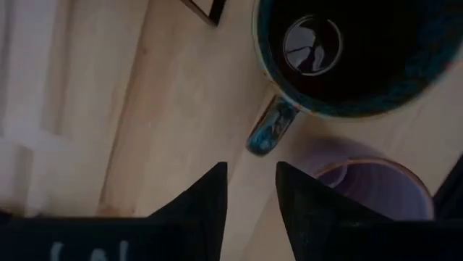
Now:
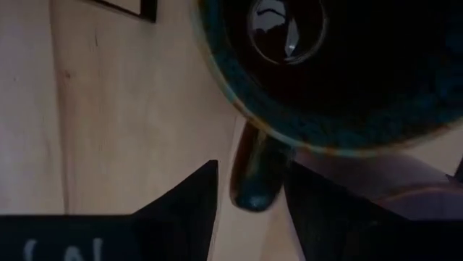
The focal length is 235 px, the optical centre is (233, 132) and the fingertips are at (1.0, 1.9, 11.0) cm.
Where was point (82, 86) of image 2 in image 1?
[153, 61]
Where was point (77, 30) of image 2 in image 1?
[162, 21]
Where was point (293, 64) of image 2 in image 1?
[313, 75]
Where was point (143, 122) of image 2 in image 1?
[189, 97]
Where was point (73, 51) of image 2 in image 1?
[154, 35]
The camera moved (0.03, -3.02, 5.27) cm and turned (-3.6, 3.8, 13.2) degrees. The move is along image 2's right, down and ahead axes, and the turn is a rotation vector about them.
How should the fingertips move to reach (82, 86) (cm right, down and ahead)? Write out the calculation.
Same point in image 1: (153, 61)
Lens distortion: small
Without the rotation = (153, 61) rotated by (3.6, -3.8, -13.2) degrees = (117, 66)
Disparity in x = 117 - 82 = 35 px
Pixels from centre = 117 - 233 = -116 px
Depth = (focal length * move right - pixels from centre * move ahead) / disparity = (235 * 0.03 - (-116) * 5.27) / 35 = (7.05 - (-611.32)) / 35 = 618.37 / 35 = 17.7 cm
Right of the camera = (x - centre x) * depth / focal length = (82 - 233) * 17.7 / 235 = -11.4 cm
Down from the camera = (y - centre y) * depth / focal length = (86 - 132) * 17.7 / 235 = -3.5 cm
From the fingertips = (right, down, depth) - fingertips = (-11.4, -3.5, 17.7) - (1.0, 1.9, 11.0) = (-12.4, -5.4, 6.7) cm
Is that point where the fingertips would close? no
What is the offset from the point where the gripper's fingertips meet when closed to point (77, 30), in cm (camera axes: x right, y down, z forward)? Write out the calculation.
Same point in image 1: (162, 21)
Lens distortion: small
Without the rotation = (162, 21) rotated by (3.6, -3.8, -13.2) degrees = (115, 22)
Disparity in x = 115 - 77 = 38 px
Pixels from centre = 115 - 233 = -118 px
Depth = (focal length * move right - pixels from centre * move ahead) / disparity = (235 * 0.03 - (-118) * 5.27) / 38 = (7.05 - (-621.86)) / 38 = 628.91 / 38 = 16.6 cm
Right of the camera = (x - centre x) * depth / focal length = (77 - 233) * 16.6 / 235 = -11.0 cm
Down from the camera = (y - centre y) * depth / focal length = (30 - 132) * 16.6 / 235 = -7.2 cm
From the fingertips = (right, down, depth) - fingertips = (-11.0, -7.2, 16.6) - (1.0, 1.9, 11.0) = (-12.0, -9.1, 5.6) cm
Is that point where the fingertips would close? no
